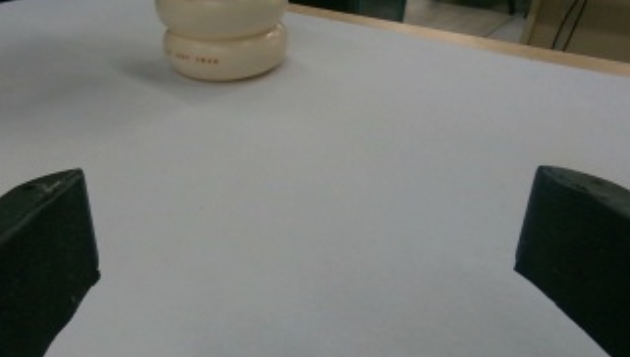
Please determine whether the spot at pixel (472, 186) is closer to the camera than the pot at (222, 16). yep
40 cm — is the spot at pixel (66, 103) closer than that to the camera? yep
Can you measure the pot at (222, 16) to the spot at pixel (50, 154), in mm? about 148 mm
